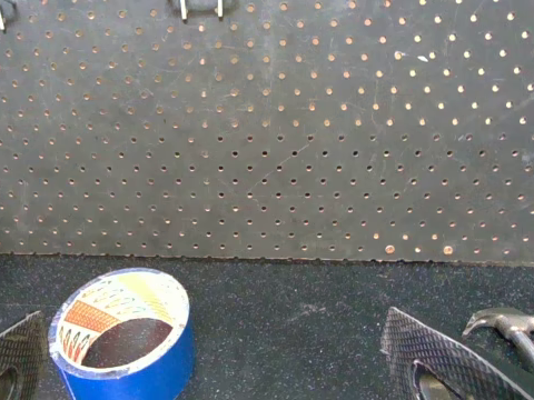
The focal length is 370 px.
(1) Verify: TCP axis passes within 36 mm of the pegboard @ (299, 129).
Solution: No.
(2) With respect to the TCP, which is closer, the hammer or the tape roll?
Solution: The tape roll.
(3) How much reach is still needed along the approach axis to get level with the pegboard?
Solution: It's 229 mm.
